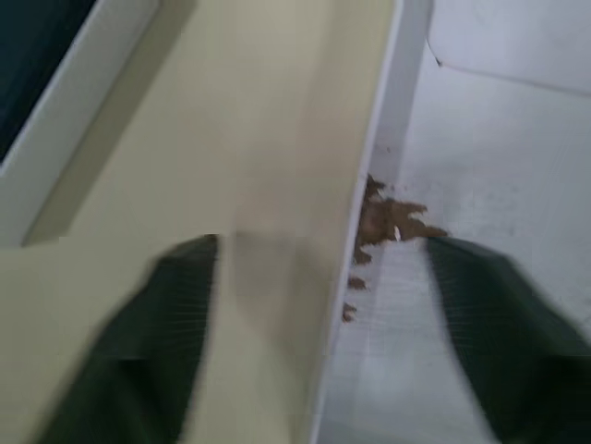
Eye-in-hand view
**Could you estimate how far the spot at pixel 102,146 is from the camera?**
11.6 centimeters

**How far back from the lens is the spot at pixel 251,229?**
11.4 centimeters

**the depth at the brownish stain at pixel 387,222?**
12.0 centimeters

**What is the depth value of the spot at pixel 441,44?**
12.7 centimeters

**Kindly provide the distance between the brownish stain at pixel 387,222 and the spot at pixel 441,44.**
6.6 centimeters

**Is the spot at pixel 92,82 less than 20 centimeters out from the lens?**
yes

